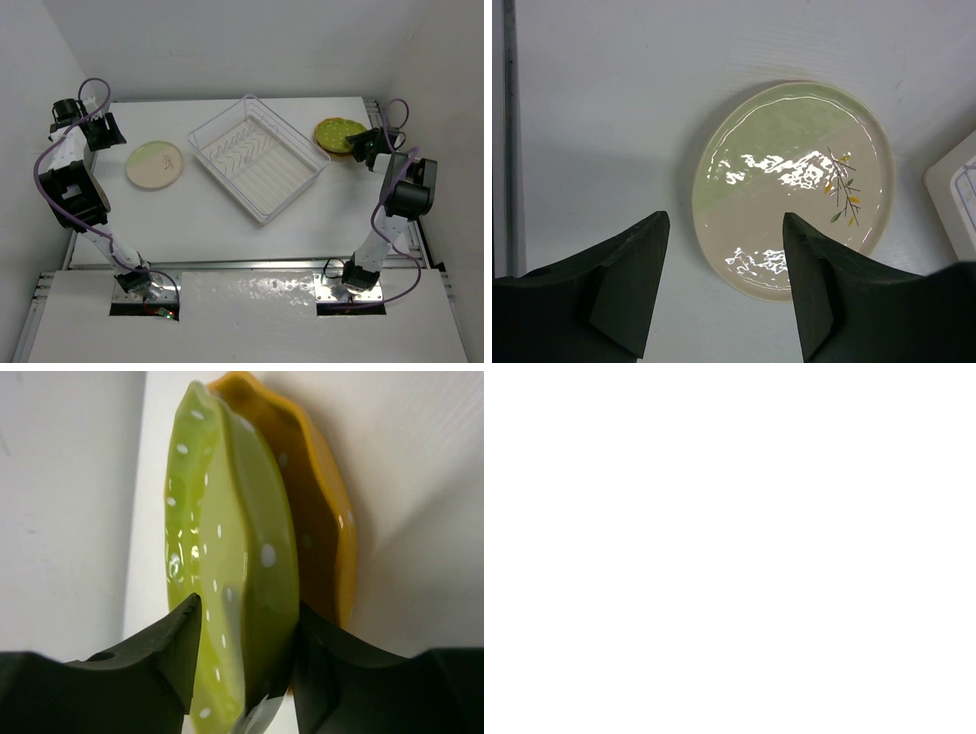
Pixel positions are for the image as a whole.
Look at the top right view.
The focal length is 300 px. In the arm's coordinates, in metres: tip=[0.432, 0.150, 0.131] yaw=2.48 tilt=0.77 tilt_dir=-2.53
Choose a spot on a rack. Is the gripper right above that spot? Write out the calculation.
Rack: at (953, 197)
Spot straight below the gripper: (696, 186)
Gap right in the picture ≈ 0.254 m
Gap up in the picture ≈ -0.020 m
Picture right, in the arm's axes = (cos(yaw), sin(yaw)) = (cos(2.48), sin(2.48)) = (-0.789, 0.614)
Picture up, in the arm's axes = (-sin(yaw), cos(yaw)) = (-0.614, -0.789)
Move = gap right * picture right + gap up * picture up = 0.254 * (-0.789, 0.614) + (-0.020) * (-0.614, -0.789) = (-0.188, 0.172) m
New position = tip + move = (0.432, 0.150) + (-0.188, 0.172) = (0.244, 0.322) m
Length of the move = sqrt((-0.188)^2 + 0.172^2) = 0.255 m
Lined up (within 0.02 m)? 0.255 >= 0.02, so no
